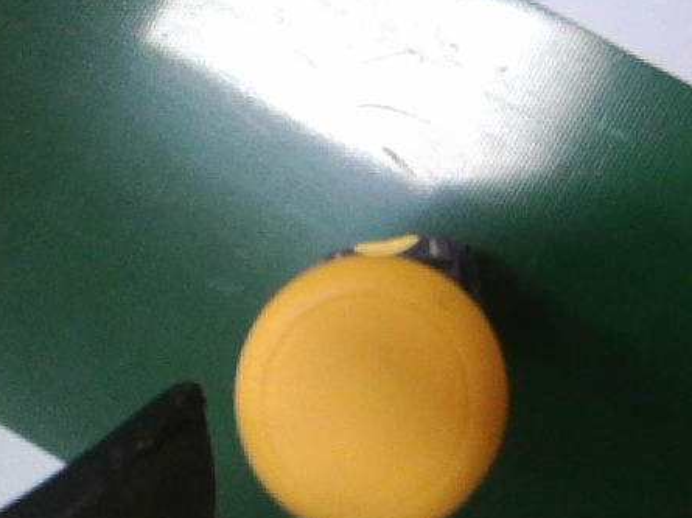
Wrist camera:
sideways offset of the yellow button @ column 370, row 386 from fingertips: 0.5 in left.
